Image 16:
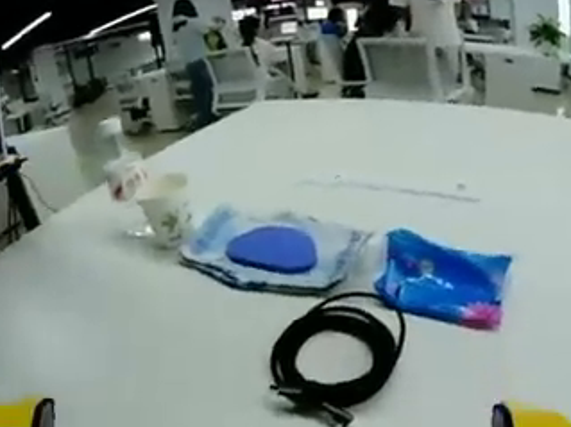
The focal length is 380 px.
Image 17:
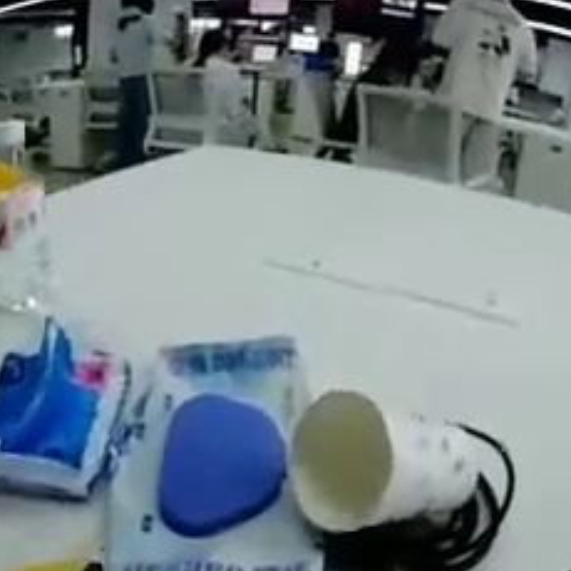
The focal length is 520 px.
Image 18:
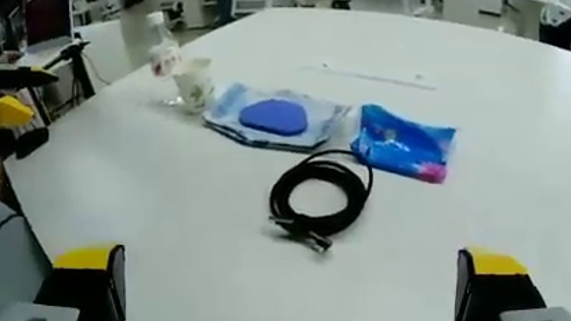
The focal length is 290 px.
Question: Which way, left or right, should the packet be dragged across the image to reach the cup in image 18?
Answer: left

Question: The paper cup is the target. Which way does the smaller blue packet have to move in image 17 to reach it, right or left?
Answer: right

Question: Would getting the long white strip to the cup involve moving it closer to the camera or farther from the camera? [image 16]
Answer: closer

